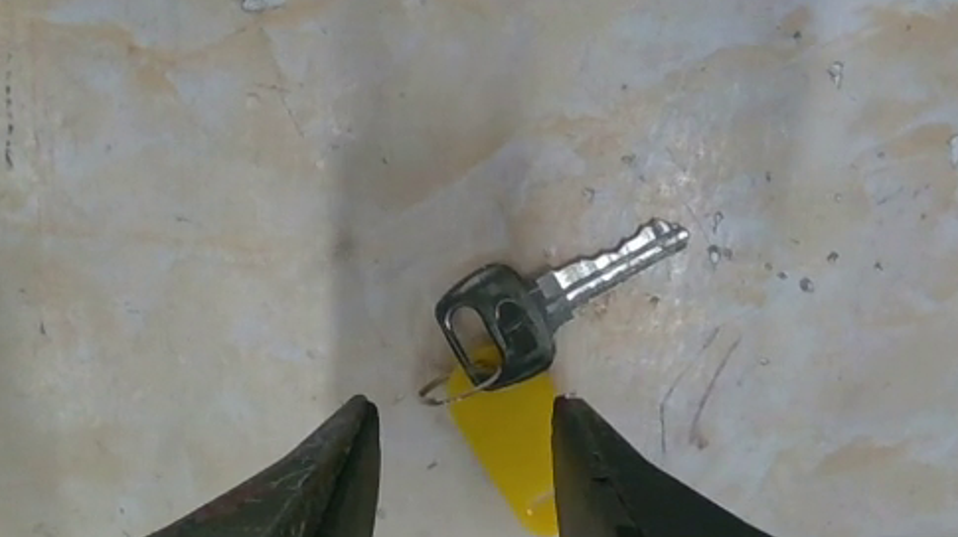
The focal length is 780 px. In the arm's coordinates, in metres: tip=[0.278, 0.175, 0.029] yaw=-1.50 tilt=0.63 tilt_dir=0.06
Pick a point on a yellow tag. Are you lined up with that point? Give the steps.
Yellow tag: pixel (516, 441)
Spot straight below the gripper: (470, 382)
Error right in the picture ≈ 0.010 m
Error up in the picture ≈ -0.014 m
Picture right, in the arm's axes = (cos(yaw), sin(yaw)) = (cos(-1.50), sin(-1.50)) = (0.071, -0.997)
Picture up, in the arm's axes = (-sin(yaw), cos(yaw)) = (0.997, 0.071)
Move = error right × picture right + error up × picture up = 0.010 × (0.071, -0.997) + (-0.014) × (0.997, 0.071) = (-0.013, -0.011) m
Goal = tip + move = (0.278, 0.175) + (-0.013, -0.011) = (0.265, 0.164) m
Length of the move = √((-0.013)² + (-0.011)²) = 0.017 m
Lined up (within 0.02 m)? 0.017 < 0.02, so yes
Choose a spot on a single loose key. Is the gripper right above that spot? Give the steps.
Single loose key: pixel (538, 306)
Spot straight below the gripper: (470, 382)
Error right in the picture ≈ 0.014 m
Error up in the picture ≈ 0.016 m
Picture right, in the arm's axes = (cos(yaw), sin(yaw)) = (cos(-1.50), sin(-1.50)) = (0.071, -0.997)
Picture up, in the arm's axes = (-sin(yaw), cos(yaw)) = (0.997, 0.071)
Move = error right × picture right + error up × picture up = 0.014 × (0.071, -0.997) + 0.016 × (0.997, 0.071) = (0.017, -0.013) m
Goal = tip + move = (0.278, 0.175) + (0.017, -0.013) = (0.295, 0.162) m
Length of the move = √(0.017² + (-0.013)²) = 0.021 m
Lined up (within 0.02 m)? 0.021 ≥ 0.02, so no
